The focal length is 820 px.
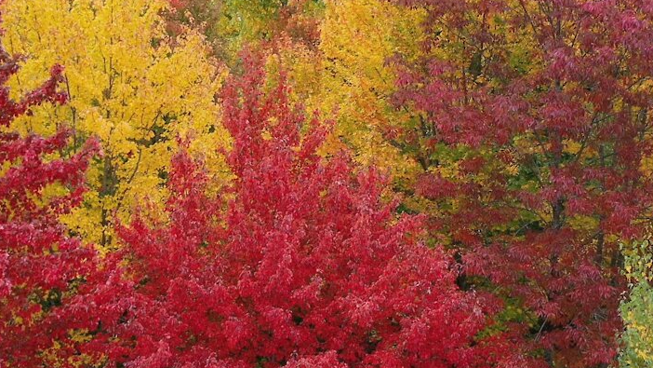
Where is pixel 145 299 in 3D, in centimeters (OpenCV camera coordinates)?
(-271, 173, 1240)

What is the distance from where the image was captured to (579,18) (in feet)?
52.7

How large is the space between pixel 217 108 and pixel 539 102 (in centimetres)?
794

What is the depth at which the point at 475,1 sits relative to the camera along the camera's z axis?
17609mm

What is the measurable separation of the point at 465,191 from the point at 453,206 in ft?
6.91

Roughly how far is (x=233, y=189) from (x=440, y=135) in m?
5.50

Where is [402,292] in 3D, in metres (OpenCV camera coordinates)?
(1.22, 1.73, 13.11)

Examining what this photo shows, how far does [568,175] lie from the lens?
15.8m

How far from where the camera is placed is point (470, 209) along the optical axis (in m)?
17.4

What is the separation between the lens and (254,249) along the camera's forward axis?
1343cm

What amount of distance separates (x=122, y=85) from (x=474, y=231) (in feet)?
27.5

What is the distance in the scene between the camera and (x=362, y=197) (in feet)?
45.3

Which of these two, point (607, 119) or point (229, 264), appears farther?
point (607, 119)

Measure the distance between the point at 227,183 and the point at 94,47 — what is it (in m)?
4.85

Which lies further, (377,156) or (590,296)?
(377,156)

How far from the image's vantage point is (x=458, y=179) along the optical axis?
1871 cm

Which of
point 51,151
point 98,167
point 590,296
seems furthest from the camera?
point 98,167

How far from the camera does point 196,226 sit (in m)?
13.7

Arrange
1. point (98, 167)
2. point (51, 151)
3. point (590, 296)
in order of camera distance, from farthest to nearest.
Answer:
point (98, 167) > point (590, 296) > point (51, 151)

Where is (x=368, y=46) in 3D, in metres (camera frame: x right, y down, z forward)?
(1.10, -3.56, 20.98)

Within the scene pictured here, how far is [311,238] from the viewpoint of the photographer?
14.0 meters

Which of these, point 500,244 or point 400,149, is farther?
point 400,149

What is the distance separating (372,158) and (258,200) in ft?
19.7
